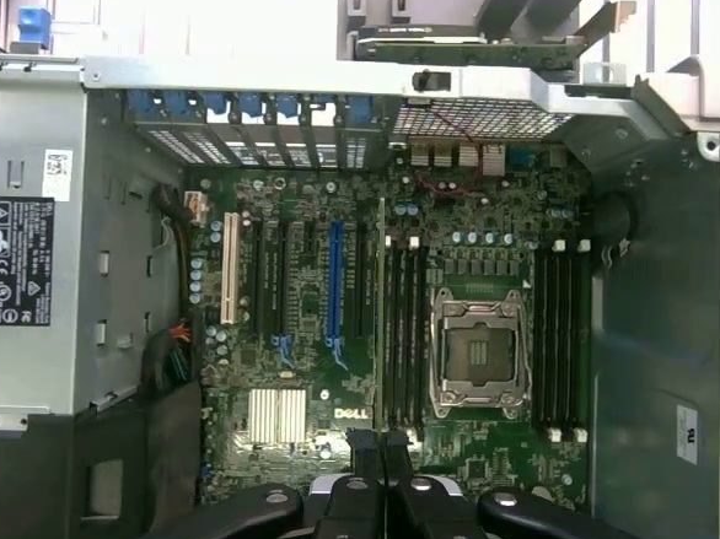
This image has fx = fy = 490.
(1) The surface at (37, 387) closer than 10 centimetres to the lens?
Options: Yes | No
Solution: No
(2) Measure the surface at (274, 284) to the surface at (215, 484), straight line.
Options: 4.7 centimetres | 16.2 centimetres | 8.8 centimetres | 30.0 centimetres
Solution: 16.2 centimetres
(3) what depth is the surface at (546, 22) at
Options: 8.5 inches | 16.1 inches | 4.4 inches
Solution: 16.1 inches
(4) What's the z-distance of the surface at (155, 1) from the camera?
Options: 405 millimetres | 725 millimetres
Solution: 405 millimetres
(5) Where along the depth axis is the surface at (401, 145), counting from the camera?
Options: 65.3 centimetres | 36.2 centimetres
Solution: 36.2 centimetres
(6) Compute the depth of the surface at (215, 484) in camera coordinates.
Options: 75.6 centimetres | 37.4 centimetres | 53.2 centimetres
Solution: 37.4 centimetres
